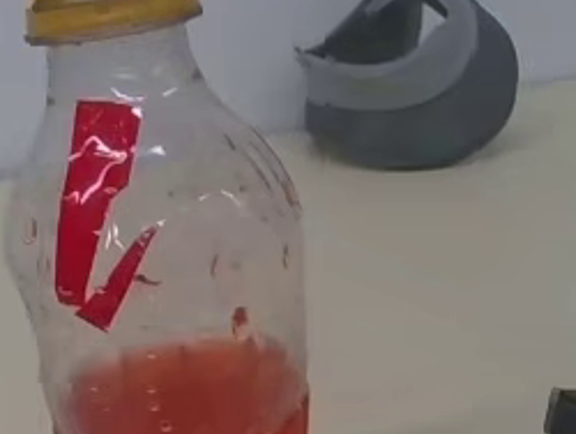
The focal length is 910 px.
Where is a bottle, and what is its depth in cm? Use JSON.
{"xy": [155, 211], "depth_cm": 16.6}
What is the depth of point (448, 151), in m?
0.502
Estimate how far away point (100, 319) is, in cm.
17.1
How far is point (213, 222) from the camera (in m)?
0.168
